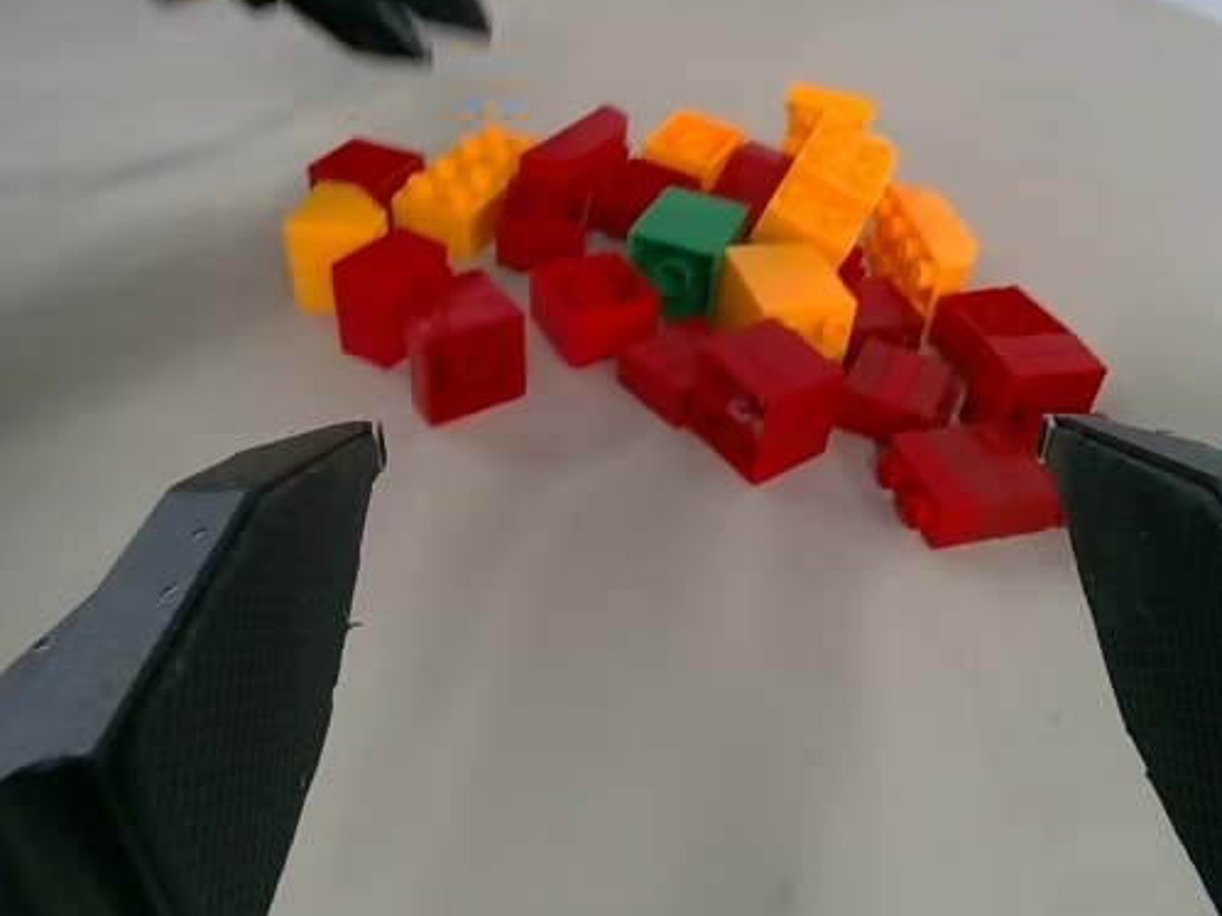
Operator: how wide would u say the green block at 682,233 is
(in metres) Return JSON.
Robot: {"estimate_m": 0.03}
